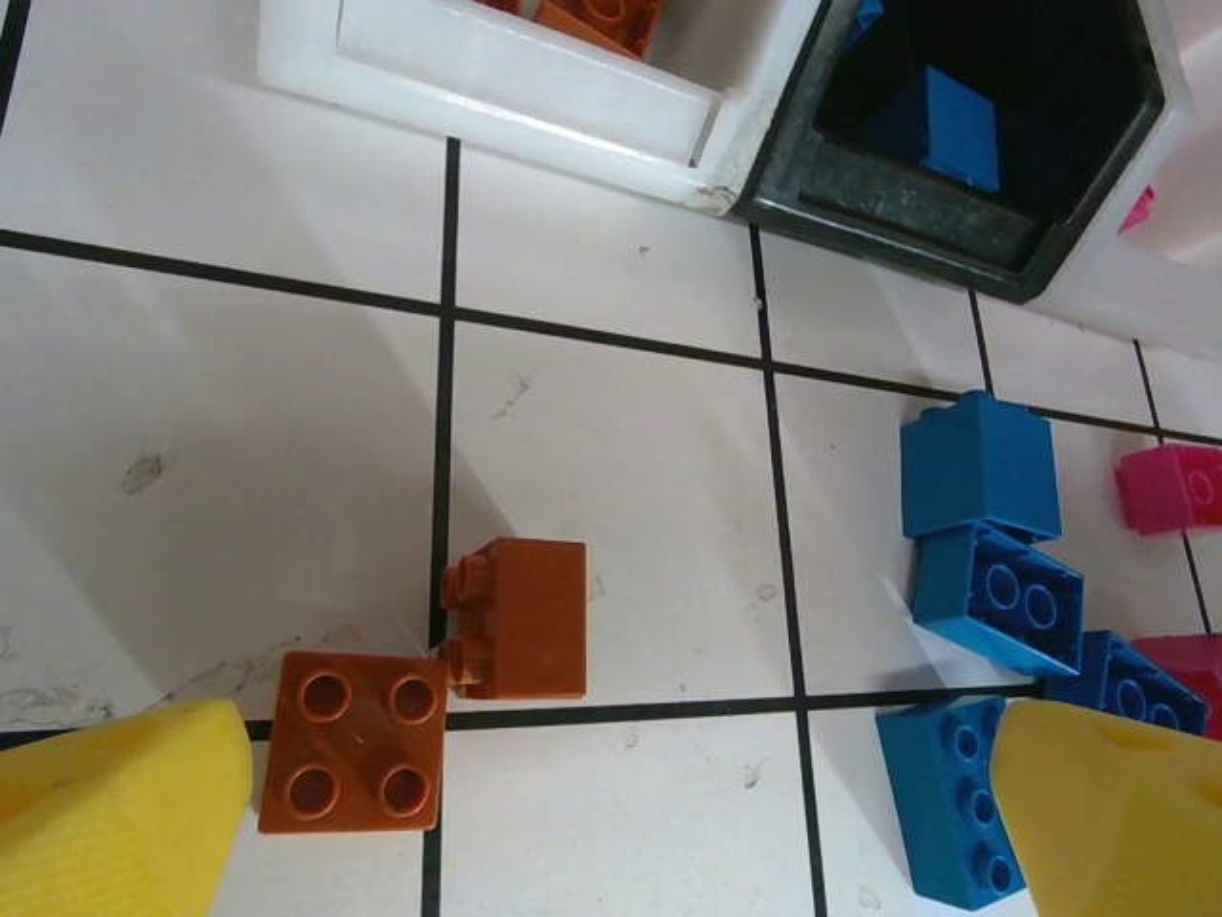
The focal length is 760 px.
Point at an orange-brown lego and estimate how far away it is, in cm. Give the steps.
Position in the image: (358, 730)
Opposite edges: (348, 829), (359, 656)
Span in the image = √((359 - 348)² + (829 - 656)²) = 173 px
Physical span ≈ 3.0 cm
Depth = focal length · physical span / span in the image = 760 · 3.0 / 173 = 13.2 cm
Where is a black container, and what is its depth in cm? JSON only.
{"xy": [1066, 71], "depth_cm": 24.4}
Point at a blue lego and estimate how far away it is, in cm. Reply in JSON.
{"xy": [936, 744], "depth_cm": 20.0}
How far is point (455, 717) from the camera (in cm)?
16.8
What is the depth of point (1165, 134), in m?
0.227
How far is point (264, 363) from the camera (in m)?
0.172
